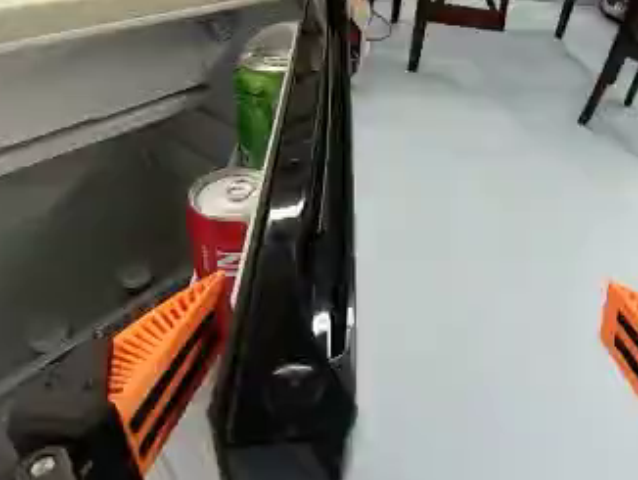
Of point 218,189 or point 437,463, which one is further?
point 437,463

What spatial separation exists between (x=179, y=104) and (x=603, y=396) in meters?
1.01

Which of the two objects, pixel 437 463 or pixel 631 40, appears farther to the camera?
pixel 631 40

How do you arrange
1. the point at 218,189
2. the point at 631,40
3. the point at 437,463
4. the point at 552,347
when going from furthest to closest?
the point at 631,40
the point at 552,347
the point at 437,463
the point at 218,189

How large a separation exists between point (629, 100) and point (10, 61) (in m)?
2.49

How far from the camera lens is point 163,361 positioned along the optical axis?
149 mm

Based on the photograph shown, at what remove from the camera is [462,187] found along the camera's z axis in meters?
1.50

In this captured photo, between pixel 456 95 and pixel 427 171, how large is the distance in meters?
0.69

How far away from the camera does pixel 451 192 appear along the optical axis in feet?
4.83

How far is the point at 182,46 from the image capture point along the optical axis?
0.52 metres

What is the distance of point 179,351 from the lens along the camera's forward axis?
156 millimetres

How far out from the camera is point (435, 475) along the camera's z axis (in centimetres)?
85.6

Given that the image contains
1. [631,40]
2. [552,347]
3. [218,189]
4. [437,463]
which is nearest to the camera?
[218,189]

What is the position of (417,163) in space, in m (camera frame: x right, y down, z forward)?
(0.343, -0.265, 1.585)

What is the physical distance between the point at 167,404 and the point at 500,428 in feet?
3.00

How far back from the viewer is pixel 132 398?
0.14 meters

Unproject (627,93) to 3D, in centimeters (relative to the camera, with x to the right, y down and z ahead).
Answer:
(164.0, -77.9, 215.9)

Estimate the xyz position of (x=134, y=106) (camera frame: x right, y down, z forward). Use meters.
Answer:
(-0.190, -0.143, 0.533)

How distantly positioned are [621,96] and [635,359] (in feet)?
8.47

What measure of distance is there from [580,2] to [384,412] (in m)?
4.10

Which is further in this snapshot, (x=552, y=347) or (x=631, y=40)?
(x=631, y=40)

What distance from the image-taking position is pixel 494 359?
40.38 inches

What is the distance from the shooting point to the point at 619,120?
1922 millimetres
